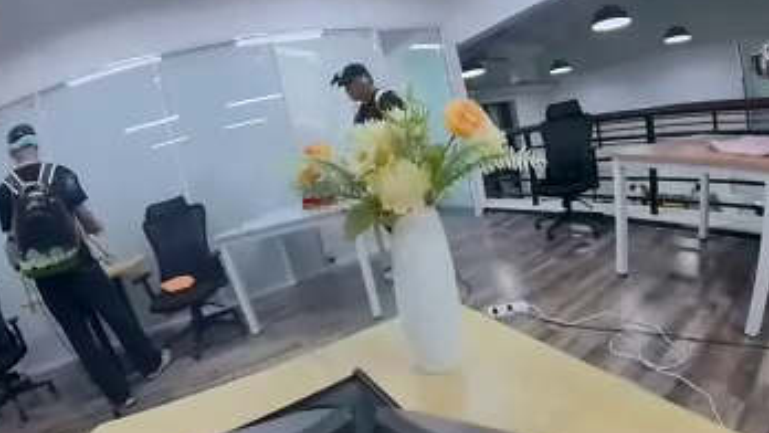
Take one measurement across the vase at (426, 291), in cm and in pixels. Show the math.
Actual size ≈ 6.0 cm
Edge pixels: (397, 296), (456, 286)
Apparent size = √((456 - 397)² + (296 - 286)²) = 60 px
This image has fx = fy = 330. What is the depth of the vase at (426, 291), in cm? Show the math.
Depth = focal length · actual size / apparent size = 330 · 6.0 / 60 = 33.0 cm
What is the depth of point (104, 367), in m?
1.539
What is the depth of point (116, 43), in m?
2.199
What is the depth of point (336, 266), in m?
3.246
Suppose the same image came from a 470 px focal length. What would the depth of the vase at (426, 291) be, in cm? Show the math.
Depth = focal length · actual size / apparent size = 470 · 6.0 / 60 = 47.0 cm
